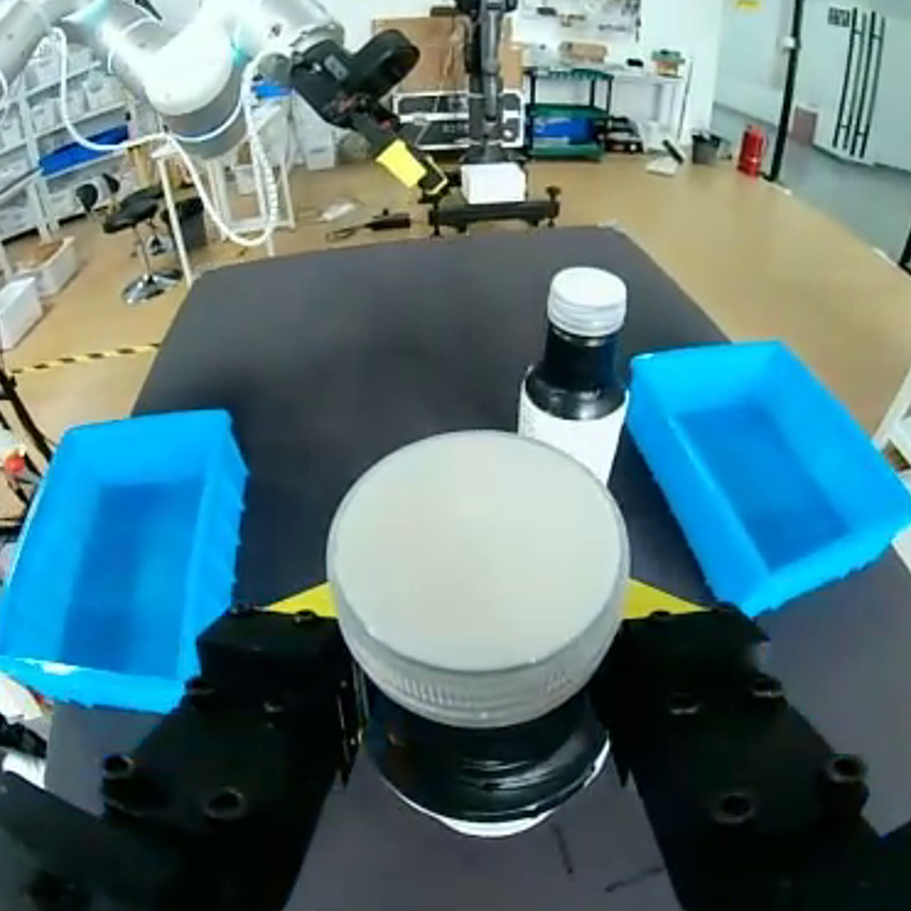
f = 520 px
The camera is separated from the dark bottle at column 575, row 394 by 28 centimetres.
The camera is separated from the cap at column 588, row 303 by 25 centimetres.
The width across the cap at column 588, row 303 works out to 4 centimetres.
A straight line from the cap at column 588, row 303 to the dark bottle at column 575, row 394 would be 6 centimetres long.
